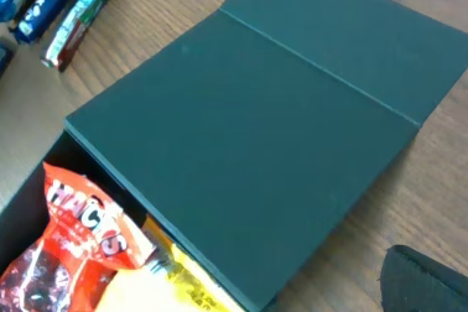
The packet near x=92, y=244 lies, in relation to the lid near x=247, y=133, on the left side of it in the image.
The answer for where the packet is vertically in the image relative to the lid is down.
